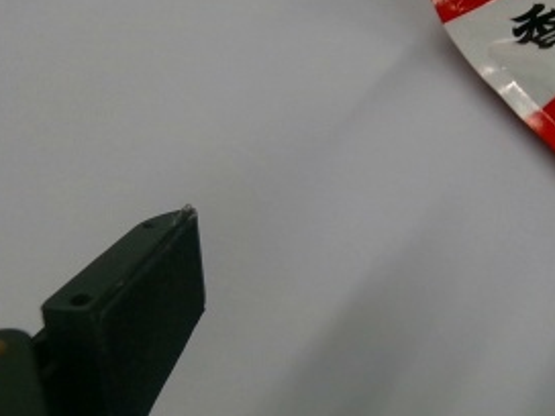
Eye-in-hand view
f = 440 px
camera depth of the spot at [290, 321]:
6.2 inches
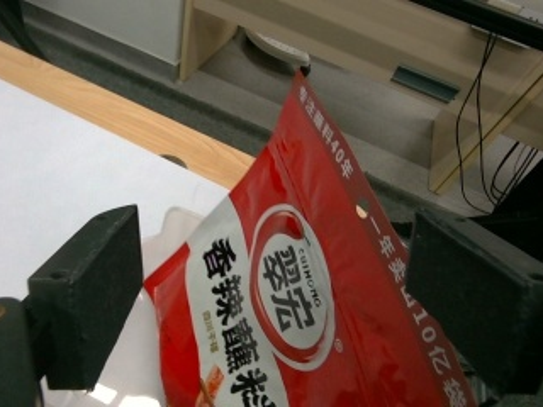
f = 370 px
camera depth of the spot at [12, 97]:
16.3 inches
